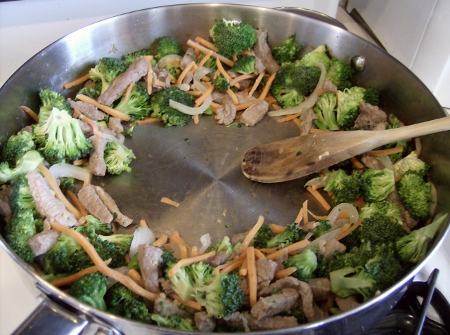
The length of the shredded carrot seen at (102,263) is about 3.1 inches.
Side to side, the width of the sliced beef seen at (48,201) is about 0.6 inches.
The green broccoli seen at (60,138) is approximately 1.6 inches in width.
